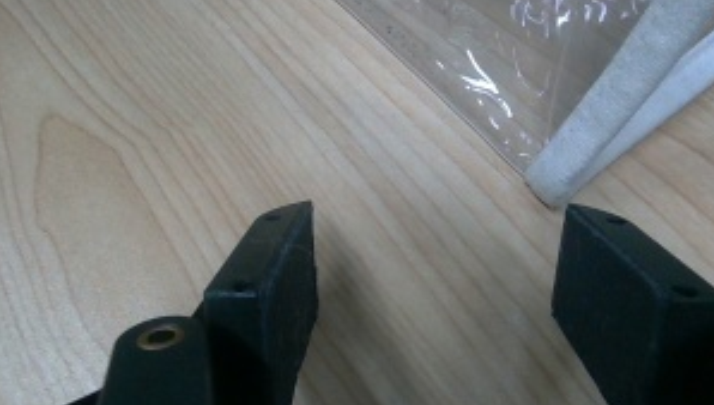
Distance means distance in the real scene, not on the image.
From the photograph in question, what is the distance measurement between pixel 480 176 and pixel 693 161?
5.3cm

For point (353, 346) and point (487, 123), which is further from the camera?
point (487, 123)

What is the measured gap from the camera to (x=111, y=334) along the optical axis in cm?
10.8

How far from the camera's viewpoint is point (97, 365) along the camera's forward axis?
4.10 inches

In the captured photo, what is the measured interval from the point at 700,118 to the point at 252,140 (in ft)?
0.38

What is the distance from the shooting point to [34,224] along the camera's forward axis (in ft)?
0.40

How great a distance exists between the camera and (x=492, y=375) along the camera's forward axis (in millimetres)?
99

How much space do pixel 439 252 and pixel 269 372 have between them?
0.06m

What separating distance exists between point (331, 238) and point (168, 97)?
0.06 meters

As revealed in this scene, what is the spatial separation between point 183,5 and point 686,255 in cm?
15.3

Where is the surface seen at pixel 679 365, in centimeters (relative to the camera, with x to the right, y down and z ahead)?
(4.1, 2.1, 6.3)

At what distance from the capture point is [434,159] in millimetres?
127

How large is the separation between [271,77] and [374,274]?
0.07 m

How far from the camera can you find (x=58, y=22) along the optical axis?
0.16m

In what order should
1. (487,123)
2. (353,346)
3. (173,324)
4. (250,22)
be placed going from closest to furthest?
(173,324), (353,346), (487,123), (250,22)

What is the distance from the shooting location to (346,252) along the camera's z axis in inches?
4.52

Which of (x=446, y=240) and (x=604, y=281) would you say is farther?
(x=446, y=240)

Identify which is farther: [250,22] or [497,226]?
[250,22]

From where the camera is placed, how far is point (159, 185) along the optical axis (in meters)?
0.13

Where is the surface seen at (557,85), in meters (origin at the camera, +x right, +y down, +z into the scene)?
(0.054, -0.032, 0.139)

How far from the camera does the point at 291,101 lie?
140 millimetres

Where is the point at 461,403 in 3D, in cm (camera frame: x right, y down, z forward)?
(2.0, 3.8, 9.6)

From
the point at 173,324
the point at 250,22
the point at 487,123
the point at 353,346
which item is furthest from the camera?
the point at 250,22
